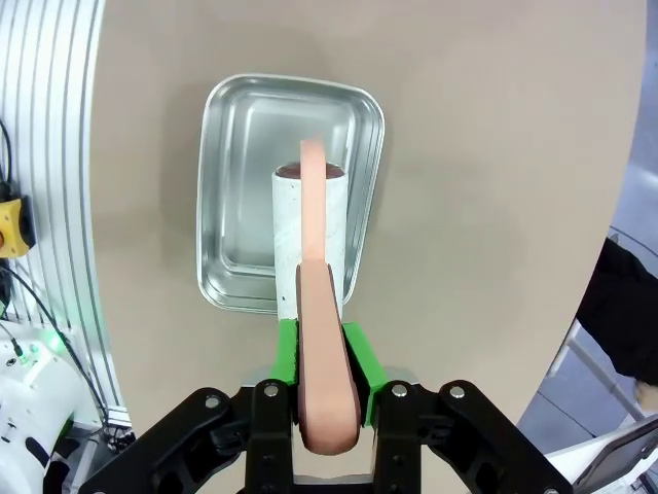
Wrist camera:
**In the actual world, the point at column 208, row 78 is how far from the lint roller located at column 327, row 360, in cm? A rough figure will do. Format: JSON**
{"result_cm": 26}

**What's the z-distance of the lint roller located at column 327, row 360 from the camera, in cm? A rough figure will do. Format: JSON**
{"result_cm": 12}

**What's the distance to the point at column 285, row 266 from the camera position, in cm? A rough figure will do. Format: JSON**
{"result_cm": 20}

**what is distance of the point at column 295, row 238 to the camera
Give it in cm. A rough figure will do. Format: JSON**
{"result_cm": 19}

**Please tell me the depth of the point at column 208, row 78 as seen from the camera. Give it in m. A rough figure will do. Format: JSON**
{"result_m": 0.27}

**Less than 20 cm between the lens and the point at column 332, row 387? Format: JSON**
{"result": true}

